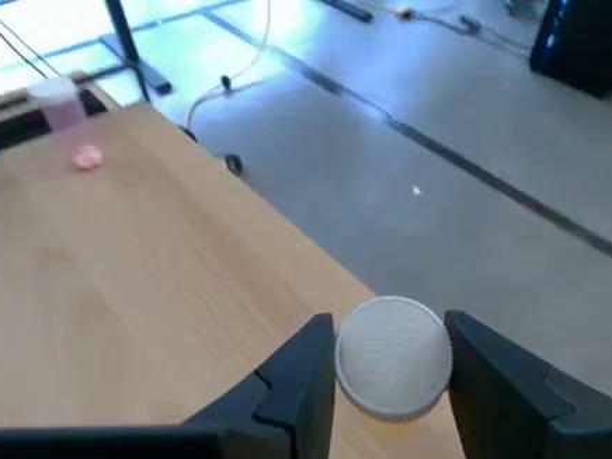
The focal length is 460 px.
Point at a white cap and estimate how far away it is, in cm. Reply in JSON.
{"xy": [392, 344], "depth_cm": 9.8}
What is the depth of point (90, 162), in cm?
32.8
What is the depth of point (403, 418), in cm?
9.3
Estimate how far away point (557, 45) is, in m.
2.299
